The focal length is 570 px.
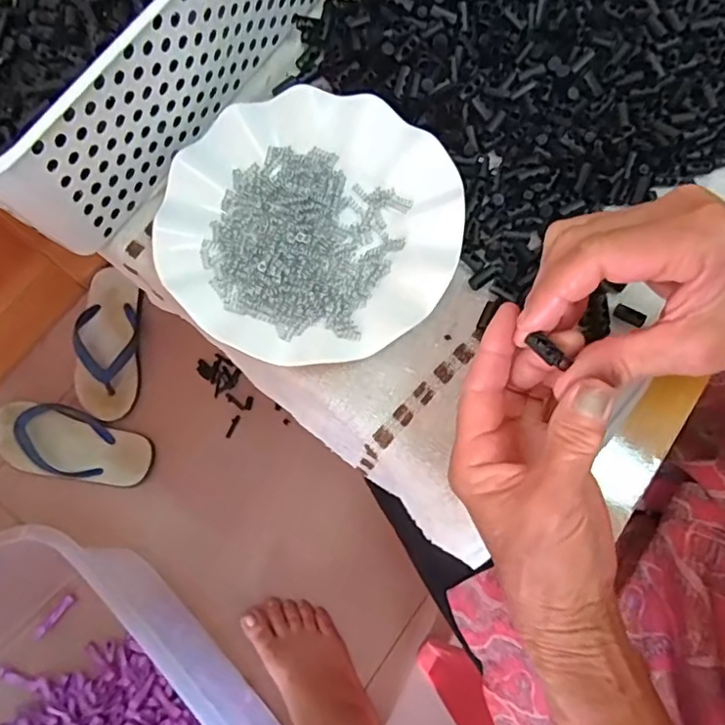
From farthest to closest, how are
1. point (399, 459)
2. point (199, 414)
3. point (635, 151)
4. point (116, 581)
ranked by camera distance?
1. point (199, 414)
2. point (116, 581)
3. point (635, 151)
4. point (399, 459)

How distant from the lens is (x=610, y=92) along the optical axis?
376 mm

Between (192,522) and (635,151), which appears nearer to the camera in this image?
(635,151)

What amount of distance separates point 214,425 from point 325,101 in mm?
573

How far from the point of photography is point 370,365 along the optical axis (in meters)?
0.35

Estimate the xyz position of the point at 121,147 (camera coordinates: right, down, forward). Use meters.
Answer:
(-0.138, -0.124, 0.326)

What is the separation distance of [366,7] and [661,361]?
0.984 feet

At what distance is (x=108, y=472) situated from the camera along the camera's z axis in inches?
31.73

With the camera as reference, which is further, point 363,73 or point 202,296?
point 363,73

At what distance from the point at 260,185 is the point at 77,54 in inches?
4.99

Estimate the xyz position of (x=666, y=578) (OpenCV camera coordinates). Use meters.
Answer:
(0.173, 0.123, 0.321)

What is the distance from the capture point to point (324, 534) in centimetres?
82.6

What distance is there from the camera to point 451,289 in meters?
0.36

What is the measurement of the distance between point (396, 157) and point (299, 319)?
0.13 metres

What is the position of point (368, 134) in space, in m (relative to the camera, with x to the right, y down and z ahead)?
(0.004, -0.151, 0.375)

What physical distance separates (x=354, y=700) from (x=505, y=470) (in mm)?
562

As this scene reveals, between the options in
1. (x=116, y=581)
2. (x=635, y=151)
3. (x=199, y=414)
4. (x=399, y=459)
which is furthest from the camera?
(x=199, y=414)

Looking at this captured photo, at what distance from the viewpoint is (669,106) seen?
381 mm

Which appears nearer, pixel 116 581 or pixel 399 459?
pixel 399 459

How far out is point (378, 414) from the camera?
34.1cm

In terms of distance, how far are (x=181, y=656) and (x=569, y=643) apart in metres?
0.61

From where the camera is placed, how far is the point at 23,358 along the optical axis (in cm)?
86.6

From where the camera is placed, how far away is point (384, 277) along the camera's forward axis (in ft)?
1.17
